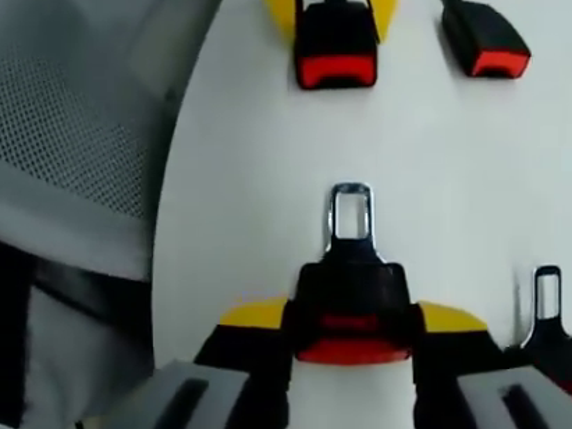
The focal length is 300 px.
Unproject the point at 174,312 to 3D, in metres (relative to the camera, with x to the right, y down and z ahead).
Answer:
(-0.065, 0.057, 0.156)

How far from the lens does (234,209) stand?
0.539ft

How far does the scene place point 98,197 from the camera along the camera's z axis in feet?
0.53

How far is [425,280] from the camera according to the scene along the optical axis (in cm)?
13.4

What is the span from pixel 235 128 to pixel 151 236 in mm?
92

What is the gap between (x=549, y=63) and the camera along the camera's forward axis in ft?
0.48

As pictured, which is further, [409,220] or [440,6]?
[440,6]

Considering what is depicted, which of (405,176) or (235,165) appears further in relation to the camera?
(235,165)

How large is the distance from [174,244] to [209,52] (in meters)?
0.15

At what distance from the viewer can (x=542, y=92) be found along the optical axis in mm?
142

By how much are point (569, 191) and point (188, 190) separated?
0.800 ft

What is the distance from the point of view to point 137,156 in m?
0.19

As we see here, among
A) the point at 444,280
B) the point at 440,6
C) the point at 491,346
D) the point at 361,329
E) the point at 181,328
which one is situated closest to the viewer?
the point at 491,346

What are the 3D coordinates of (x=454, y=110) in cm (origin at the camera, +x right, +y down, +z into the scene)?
(10.4, -6.3, 15.3)

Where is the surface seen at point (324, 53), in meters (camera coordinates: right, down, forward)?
(0.020, -0.091, 0.149)

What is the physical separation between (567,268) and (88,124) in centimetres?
31.2

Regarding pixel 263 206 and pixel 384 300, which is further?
pixel 263 206

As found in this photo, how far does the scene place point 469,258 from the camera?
0.13 meters

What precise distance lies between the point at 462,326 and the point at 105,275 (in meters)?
0.20

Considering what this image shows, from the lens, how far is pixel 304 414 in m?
0.13

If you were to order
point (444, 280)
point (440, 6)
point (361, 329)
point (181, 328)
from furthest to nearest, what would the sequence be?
1. point (440, 6)
2. point (181, 328)
3. point (444, 280)
4. point (361, 329)

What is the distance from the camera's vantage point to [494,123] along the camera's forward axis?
145mm

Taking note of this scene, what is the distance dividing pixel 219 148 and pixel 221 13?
149mm
